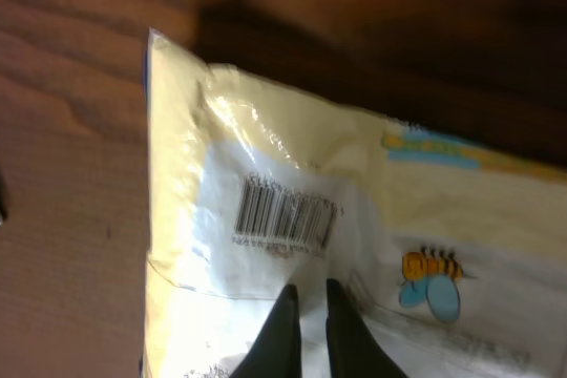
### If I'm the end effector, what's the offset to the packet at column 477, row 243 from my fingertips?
Right 5.1 cm; up 1.6 cm; forward 1.1 cm

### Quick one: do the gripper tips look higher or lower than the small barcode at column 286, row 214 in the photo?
Lower

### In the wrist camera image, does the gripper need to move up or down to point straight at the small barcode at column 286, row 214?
Up

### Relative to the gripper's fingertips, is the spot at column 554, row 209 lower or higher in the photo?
Higher

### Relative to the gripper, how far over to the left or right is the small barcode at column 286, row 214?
Left 0.4 cm

